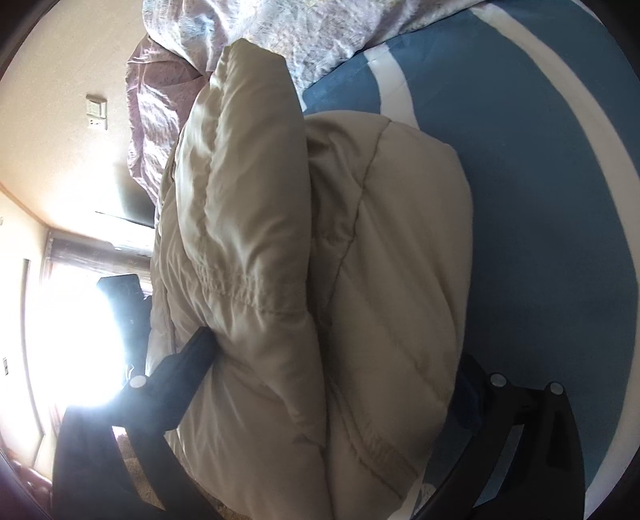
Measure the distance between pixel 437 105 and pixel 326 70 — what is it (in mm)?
138

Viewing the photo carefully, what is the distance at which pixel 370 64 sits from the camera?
0.585ft

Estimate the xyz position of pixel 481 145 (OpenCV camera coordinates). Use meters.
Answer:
(0.095, -0.068, 0.108)

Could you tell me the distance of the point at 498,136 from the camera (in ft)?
0.32

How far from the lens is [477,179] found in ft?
0.36

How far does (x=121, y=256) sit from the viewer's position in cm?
263.4

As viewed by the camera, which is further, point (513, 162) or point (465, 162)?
point (465, 162)

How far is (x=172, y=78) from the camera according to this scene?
27.1 centimetres

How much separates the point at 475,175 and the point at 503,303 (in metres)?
0.07

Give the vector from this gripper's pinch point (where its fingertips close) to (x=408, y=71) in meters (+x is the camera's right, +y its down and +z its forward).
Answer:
(0.078, -0.203, 0.026)

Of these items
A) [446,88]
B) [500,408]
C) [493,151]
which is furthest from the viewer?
[446,88]

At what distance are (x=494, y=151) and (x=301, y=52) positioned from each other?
0.680 ft

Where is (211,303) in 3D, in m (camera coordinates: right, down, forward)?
(-0.042, 0.017, 0.089)

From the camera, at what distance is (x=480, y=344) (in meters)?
0.09

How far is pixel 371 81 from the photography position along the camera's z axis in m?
0.18

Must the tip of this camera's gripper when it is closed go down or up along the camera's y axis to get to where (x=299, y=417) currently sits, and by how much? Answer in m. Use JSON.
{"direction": "down", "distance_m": 0.018}

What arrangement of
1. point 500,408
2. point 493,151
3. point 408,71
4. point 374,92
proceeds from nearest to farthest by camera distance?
point 500,408, point 493,151, point 408,71, point 374,92

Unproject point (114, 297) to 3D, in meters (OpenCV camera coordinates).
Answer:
(-0.275, 0.048, 0.244)

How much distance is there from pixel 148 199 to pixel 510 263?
1.36 meters

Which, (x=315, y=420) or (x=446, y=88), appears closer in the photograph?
(x=315, y=420)

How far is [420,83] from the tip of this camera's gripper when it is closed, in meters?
0.20

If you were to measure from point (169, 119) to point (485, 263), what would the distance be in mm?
492

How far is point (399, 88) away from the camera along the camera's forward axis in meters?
0.16

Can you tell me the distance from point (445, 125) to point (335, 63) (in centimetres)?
14.5

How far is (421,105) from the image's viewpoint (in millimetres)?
144

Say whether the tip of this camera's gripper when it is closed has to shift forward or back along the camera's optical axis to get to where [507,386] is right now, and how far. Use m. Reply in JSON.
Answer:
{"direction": "back", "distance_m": 0.070}

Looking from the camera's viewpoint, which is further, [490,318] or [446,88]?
[446,88]
